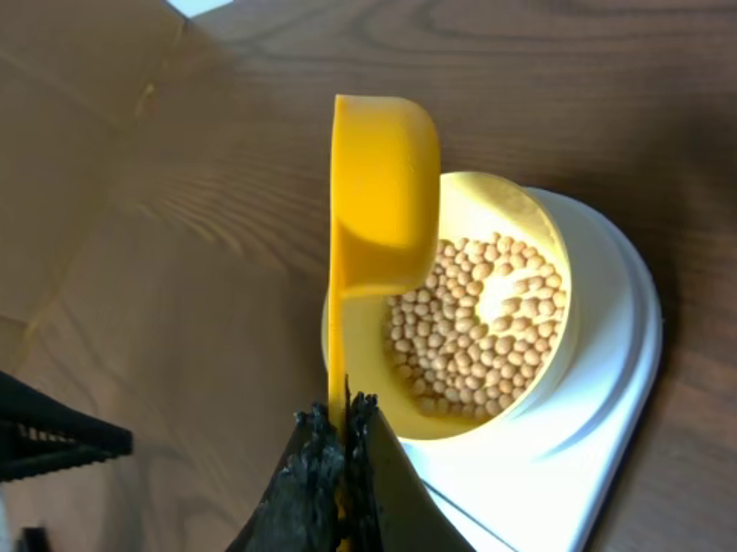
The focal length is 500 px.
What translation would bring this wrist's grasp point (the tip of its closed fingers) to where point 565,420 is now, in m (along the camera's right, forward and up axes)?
(0.089, 0.116, -0.025)

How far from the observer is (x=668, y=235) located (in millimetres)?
245

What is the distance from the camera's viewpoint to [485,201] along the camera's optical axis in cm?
22.9

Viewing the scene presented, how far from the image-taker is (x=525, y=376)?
0.215 m

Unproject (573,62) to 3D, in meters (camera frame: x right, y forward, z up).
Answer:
(0.124, 0.313, 0.131)

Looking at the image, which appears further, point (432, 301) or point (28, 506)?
point (28, 506)

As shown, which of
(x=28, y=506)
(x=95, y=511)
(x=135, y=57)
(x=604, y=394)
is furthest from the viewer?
(x=135, y=57)

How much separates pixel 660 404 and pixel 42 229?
0.866m

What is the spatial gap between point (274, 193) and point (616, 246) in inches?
12.81

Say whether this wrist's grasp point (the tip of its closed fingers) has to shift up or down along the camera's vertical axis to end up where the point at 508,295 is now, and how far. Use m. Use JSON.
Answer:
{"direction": "up", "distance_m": 0.026}

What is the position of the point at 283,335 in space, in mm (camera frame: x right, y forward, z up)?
(-69, 395, -47)

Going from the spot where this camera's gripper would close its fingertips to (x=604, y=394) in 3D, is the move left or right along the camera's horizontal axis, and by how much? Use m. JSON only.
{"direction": "right", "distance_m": 0.102}

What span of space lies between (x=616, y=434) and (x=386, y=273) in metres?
0.151

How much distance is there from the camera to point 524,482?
0.223 m

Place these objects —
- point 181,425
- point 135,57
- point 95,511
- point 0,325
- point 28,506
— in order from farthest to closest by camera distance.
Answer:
point 135,57 > point 0,325 > point 28,506 > point 95,511 > point 181,425

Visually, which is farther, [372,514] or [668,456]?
[668,456]

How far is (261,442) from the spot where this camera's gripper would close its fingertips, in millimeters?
296

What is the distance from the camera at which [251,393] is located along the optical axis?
0.394 meters

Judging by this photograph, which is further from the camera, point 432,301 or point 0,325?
point 0,325

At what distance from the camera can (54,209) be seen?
0.775 meters

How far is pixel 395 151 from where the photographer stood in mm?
116

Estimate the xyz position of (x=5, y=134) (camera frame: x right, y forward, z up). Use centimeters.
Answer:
(-55.3, 70.9, 21.7)

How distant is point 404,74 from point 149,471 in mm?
419

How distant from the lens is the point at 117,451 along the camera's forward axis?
25.1cm

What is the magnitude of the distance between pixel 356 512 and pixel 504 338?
171 millimetres

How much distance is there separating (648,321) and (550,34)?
0.690 feet

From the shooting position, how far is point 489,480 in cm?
23.3
